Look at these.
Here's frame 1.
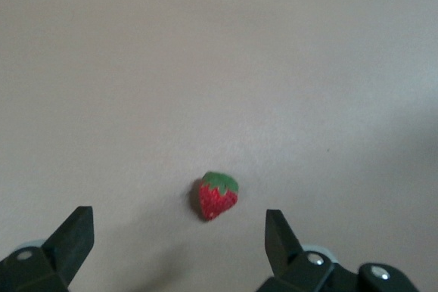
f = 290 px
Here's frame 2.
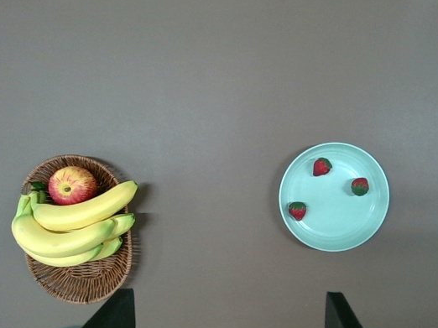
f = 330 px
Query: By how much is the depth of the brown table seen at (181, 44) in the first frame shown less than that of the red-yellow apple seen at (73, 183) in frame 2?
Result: 26.8 centimeters
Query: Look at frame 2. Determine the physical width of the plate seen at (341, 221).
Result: about 20.0 centimeters
